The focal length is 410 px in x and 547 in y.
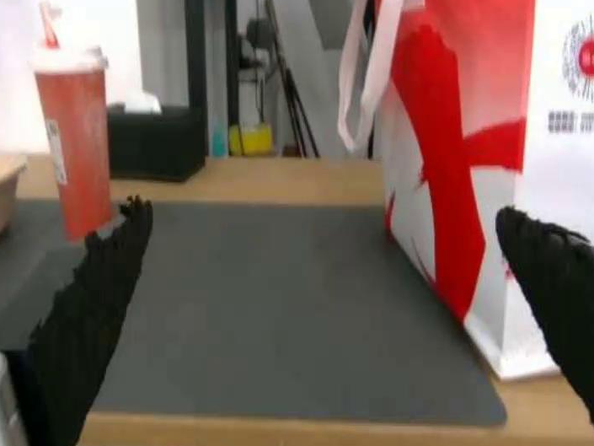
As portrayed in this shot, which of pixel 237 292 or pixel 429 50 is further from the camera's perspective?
pixel 237 292

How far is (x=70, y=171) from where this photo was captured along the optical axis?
1.648ft

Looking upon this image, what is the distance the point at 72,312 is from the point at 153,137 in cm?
71.9

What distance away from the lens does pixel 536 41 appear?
298mm

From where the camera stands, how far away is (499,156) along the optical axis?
1.047 feet

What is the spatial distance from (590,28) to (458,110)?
3.85 inches

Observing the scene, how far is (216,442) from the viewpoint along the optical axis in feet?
1.022

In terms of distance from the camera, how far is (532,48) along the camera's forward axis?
29.9cm

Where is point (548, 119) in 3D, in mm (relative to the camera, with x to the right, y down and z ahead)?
(188, -58, 306)

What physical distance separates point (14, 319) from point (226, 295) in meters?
0.373

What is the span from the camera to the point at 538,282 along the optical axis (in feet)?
0.345

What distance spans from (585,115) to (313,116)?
283.9cm

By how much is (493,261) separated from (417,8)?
6.80 inches

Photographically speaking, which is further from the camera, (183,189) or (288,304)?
(183,189)

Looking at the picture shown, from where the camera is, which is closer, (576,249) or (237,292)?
(576,249)

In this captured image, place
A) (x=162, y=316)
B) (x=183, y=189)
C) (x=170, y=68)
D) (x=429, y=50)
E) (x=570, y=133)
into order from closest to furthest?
1. (x=570, y=133)
2. (x=429, y=50)
3. (x=162, y=316)
4. (x=183, y=189)
5. (x=170, y=68)

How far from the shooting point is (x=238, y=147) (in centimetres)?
113.1

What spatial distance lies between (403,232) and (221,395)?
248 millimetres

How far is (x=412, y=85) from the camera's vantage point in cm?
37.7

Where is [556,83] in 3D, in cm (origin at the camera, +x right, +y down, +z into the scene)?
(19.2, -7.8, 30.3)

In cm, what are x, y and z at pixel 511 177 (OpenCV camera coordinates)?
(16.5, -2.6, 31.5)

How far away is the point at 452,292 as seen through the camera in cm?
37.9

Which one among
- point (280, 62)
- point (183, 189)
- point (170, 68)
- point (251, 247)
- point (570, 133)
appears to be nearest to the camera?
point (570, 133)
